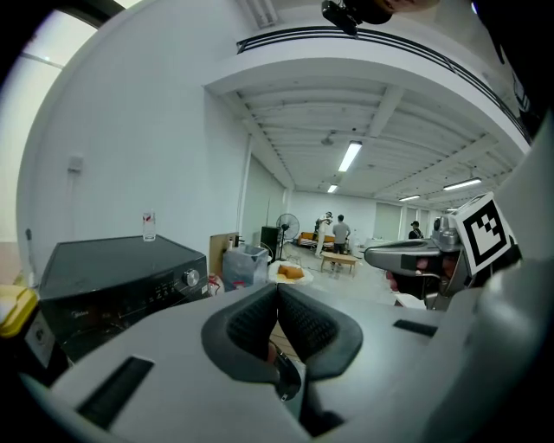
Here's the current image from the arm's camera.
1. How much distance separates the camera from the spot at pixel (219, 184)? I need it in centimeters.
168.3 centimeters
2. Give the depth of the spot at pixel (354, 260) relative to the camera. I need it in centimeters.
321.0 centimeters
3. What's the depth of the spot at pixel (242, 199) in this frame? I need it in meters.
2.268 meters
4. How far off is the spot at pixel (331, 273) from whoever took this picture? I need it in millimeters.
3375 millimeters
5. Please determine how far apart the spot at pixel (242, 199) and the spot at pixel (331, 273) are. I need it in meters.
3.076 meters
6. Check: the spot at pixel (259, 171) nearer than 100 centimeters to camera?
No
